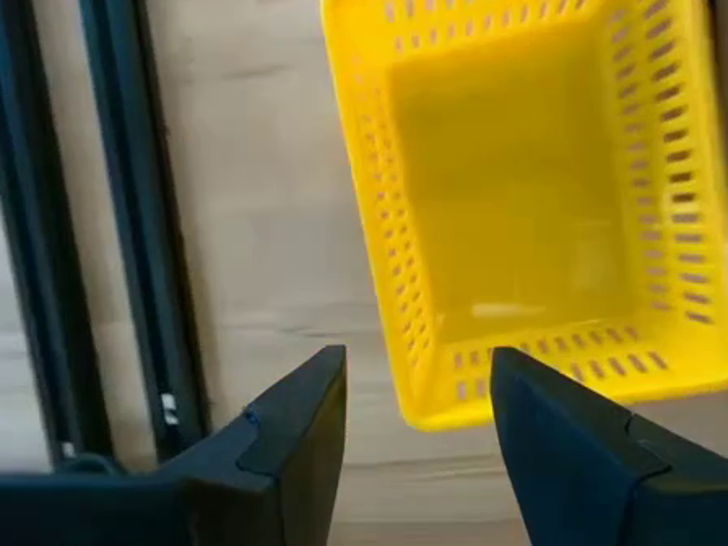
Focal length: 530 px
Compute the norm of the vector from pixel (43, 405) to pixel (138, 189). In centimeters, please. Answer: Just about 11.8 cm.
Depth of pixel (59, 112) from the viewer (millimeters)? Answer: 252 mm.
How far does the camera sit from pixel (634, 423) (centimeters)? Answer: Depth: 7.0 cm.
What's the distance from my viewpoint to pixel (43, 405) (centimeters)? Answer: Approximately 25.9 cm.
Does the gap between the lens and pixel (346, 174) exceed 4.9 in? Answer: yes
